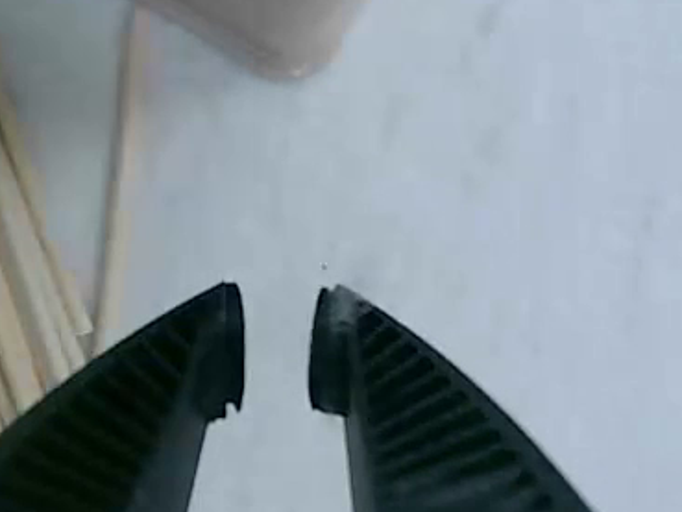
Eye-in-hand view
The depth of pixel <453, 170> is 27.9 cm.
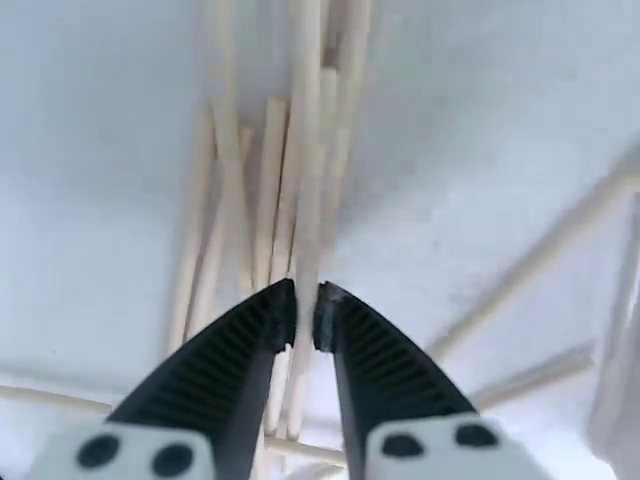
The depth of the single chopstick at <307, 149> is 12.7 cm.
